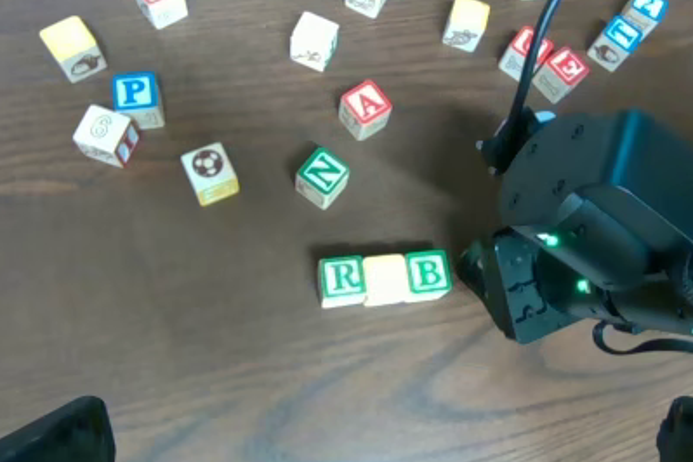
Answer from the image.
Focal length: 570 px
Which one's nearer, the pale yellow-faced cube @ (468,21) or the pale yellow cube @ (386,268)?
Should be the pale yellow cube.
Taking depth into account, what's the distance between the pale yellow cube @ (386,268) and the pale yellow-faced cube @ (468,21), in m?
It comes to 0.232 meters.
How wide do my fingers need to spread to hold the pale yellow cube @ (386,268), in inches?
1.2 inches, roughly.
